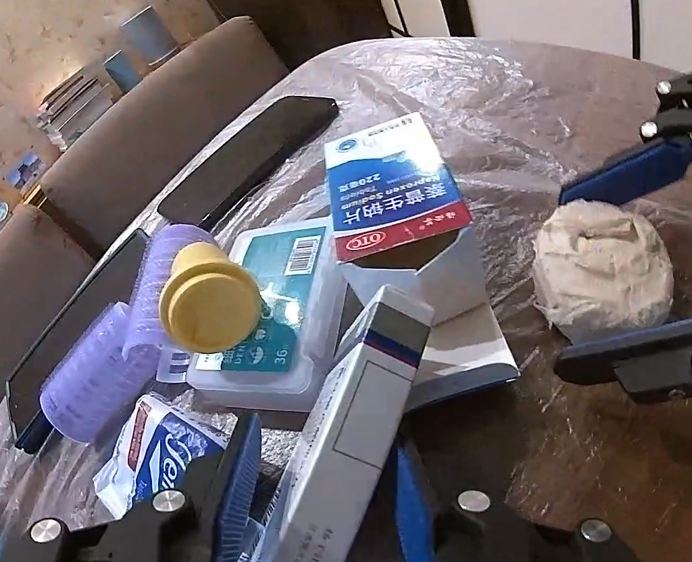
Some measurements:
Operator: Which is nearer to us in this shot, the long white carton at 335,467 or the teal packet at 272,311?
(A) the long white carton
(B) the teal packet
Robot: A
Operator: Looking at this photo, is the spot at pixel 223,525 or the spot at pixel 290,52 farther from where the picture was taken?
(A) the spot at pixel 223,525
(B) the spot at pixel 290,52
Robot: B
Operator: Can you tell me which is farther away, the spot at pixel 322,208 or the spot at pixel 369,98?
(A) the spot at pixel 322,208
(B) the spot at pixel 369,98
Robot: B
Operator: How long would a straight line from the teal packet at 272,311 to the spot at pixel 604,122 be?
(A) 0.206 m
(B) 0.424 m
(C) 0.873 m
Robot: A
